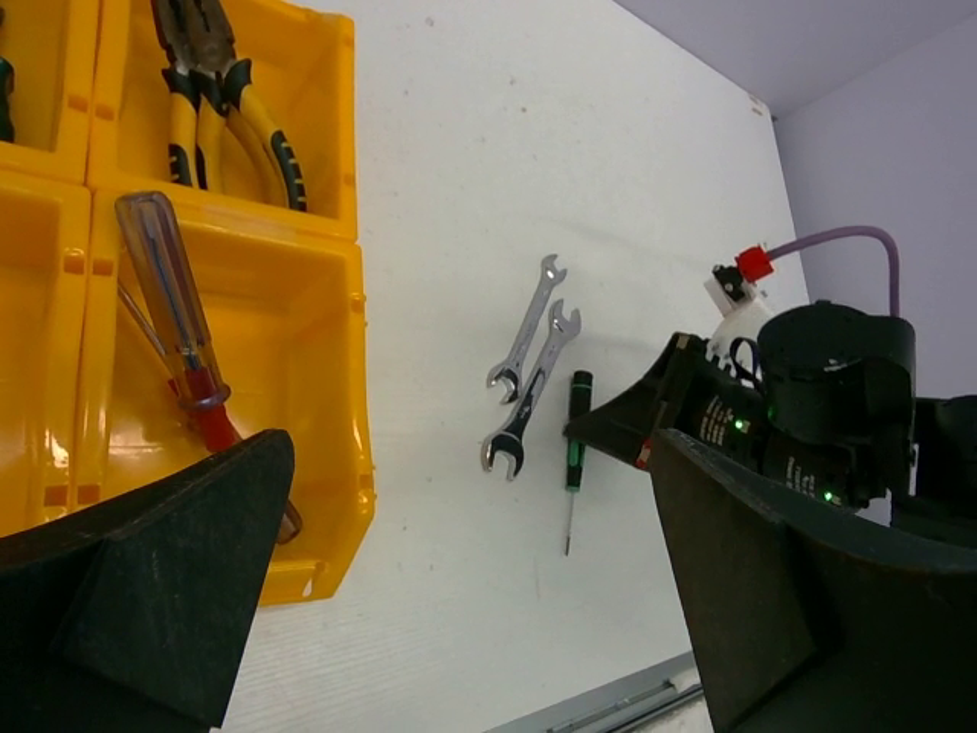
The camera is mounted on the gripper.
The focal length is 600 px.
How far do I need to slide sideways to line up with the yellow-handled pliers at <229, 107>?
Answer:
Left 0.133 m
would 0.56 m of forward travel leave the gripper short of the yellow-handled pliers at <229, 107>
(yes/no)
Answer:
No
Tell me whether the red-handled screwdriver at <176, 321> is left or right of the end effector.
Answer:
Left
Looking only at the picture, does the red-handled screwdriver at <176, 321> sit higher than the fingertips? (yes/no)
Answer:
Yes
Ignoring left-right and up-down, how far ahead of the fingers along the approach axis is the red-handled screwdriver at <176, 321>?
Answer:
0.093 m
